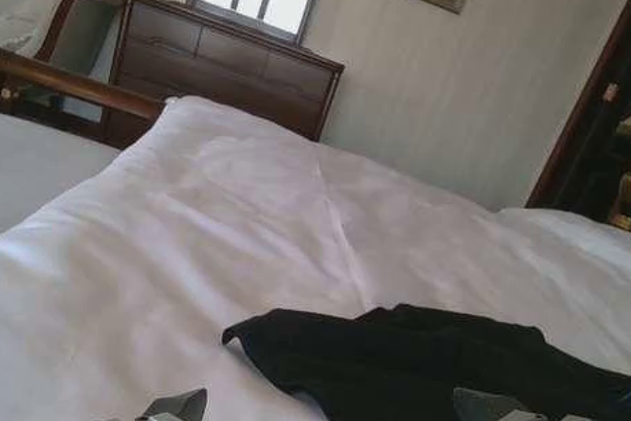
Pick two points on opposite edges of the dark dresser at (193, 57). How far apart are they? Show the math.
True span ≈ 111.6 cm
Opposite edges: (119, 36), (332, 98)
Apparent span = √((332 − 119)² + (98 − 36)²) = 222 px
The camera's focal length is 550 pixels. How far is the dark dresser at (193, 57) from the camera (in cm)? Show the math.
Distance = focal length × true span / apparent span = 550 × 111.6 / 222 = 276.5 cm
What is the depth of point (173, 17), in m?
2.683
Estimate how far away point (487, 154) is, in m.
3.529
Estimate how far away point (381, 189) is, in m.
1.063
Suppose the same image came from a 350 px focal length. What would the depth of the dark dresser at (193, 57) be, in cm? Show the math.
Distance = focal length × true span / apparent span = 350 × 111.6 / 222 = 175.9 cm
